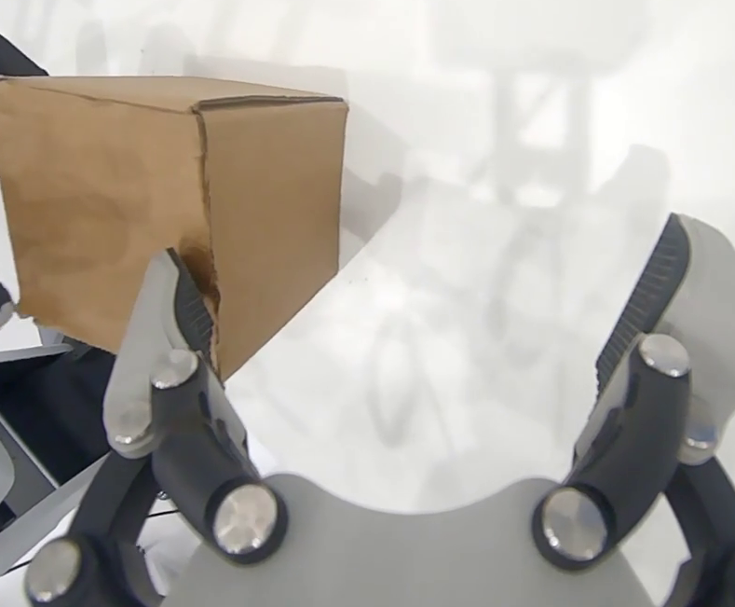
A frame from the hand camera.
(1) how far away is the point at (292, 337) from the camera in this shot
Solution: 22.6 centimeters.
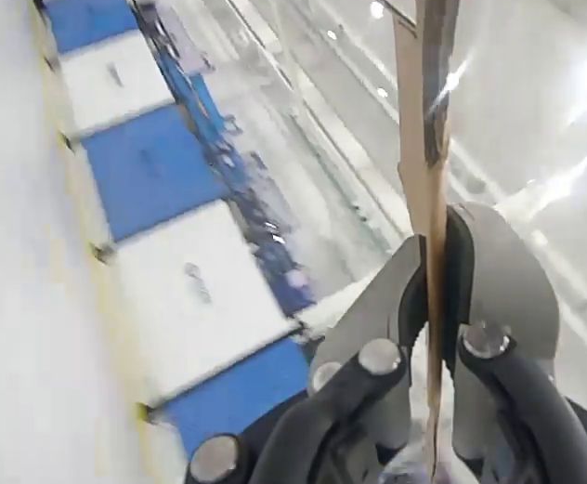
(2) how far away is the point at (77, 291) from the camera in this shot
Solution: 331.2 centimeters.
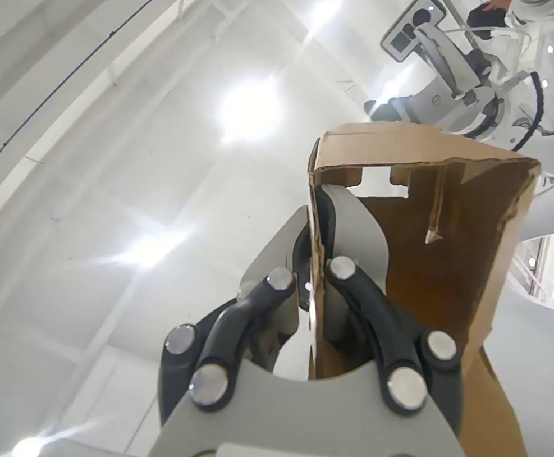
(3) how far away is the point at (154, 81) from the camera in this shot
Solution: 378.6 centimeters.
